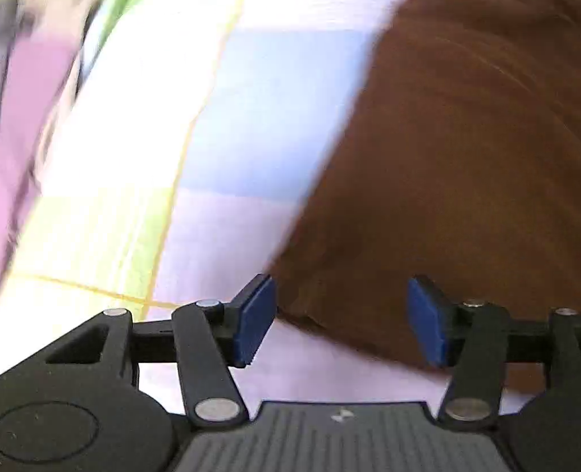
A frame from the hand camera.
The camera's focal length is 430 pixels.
Operator: Out of point (378, 389) and point (212, 386), which is closer in?
Robot: point (212, 386)
Operator: point (434, 198) vs point (483, 401), which is further away
Robot: point (434, 198)
Operator: i need the depth for point (301, 374)
Give it in mm. Number only.
Robot: 185
Operator: Depth reading at point (348, 26) (mm)? Number only.
Robot: 282
Operator: camera to point (313, 133) distance pls
Give it in mm. Number only.
Robot: 245
Operator: Work out how far point (313, 133) is from point (434, 198). Give it in mm. Number only.
Robot: 80
